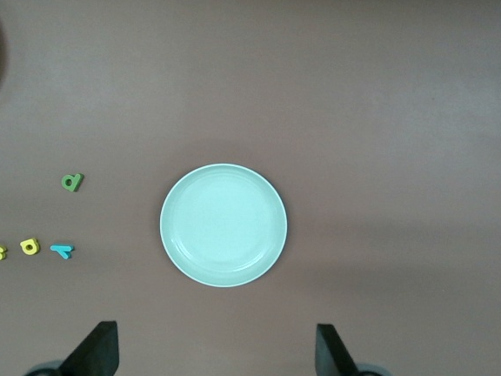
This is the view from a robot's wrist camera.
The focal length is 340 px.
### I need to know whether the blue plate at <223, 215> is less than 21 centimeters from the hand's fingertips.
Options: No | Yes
No

